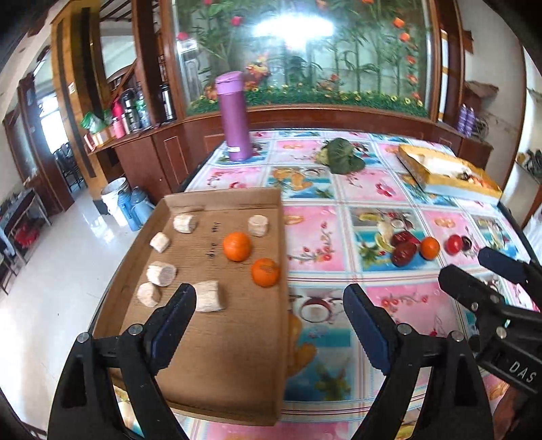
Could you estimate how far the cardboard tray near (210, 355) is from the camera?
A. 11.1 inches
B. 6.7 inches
B

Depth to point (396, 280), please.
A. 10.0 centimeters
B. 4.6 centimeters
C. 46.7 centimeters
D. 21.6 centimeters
D

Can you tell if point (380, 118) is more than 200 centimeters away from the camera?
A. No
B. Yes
A

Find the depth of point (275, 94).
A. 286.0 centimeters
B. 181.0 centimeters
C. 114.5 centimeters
C

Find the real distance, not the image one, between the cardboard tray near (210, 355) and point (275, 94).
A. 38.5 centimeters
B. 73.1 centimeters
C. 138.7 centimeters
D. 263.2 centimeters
C

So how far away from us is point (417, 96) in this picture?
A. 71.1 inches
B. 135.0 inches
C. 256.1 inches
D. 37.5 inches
D

